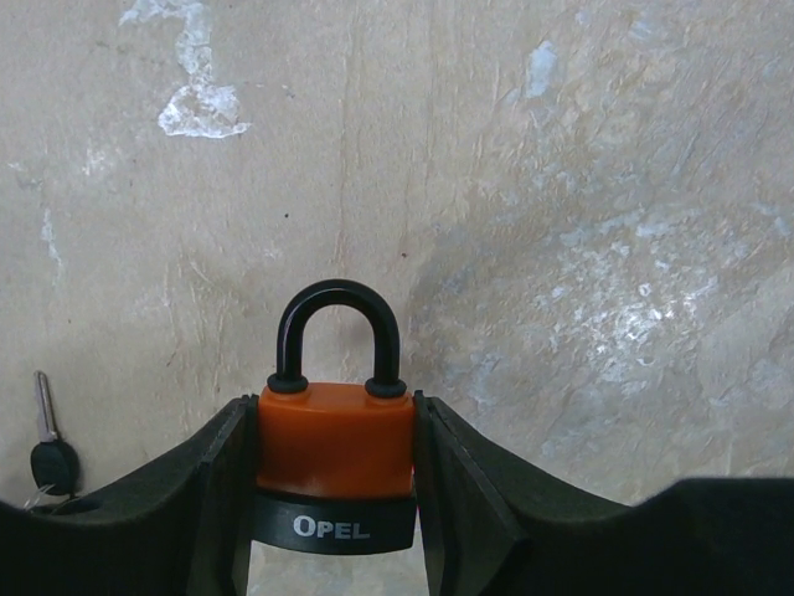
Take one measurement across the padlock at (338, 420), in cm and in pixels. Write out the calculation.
Actual span ≈ 7.2 cm
Endpoints: (333, 554), (344, 281)
Span in the image = √((344 − 333)² + (554 − 281)²) = 273 px
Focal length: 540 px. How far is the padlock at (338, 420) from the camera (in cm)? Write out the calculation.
Distance from the camera = focal length × actual span ÷ span in the image = 540 × 7.2 ÷ 273 = 14.2 cm
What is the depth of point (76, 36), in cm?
19.0
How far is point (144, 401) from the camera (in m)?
0.22
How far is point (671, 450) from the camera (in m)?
0.18
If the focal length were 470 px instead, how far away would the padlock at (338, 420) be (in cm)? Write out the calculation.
Distance from the camera = focal length × actual span ÷ span in the image = 470 × 7.2 ÷ 273 = 12.4 cm
